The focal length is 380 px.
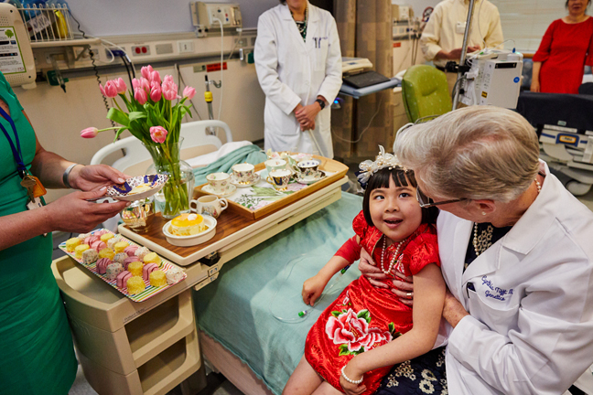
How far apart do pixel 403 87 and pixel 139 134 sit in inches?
78.3

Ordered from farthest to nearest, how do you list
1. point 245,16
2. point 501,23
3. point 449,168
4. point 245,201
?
point 501,23 > point 245,16 > point 245,201 > point 449,168

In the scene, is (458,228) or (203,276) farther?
(203,276)

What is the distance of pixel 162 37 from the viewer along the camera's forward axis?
8.93 feet

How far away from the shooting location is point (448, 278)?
105 cm

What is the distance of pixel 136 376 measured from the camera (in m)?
1.15

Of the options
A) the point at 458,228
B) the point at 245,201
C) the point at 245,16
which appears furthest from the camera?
the point at 245,16

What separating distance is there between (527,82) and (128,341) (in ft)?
17.2

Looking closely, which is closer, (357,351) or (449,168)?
(449,168)

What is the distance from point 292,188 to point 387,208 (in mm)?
657

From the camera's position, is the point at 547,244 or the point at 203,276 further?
the point at 203,276

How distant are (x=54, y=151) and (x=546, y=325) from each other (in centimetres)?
265

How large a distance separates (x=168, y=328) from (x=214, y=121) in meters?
1.49

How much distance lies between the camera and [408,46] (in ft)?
16.2

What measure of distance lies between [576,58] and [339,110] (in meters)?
2.29

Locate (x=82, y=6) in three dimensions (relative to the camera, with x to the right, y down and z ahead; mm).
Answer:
(-1279, -1145, 2369)

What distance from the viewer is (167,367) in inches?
52.8

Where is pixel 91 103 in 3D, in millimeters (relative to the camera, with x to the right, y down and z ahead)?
(-1308, -598, 2503)

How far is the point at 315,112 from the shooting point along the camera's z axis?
274 cm

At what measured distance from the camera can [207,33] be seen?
295cm

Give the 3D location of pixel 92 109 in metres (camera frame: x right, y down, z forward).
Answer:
(-1.30, -0.57, 2.52)

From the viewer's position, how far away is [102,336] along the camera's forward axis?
3.62 feet

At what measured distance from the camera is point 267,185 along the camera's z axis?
5.64ft
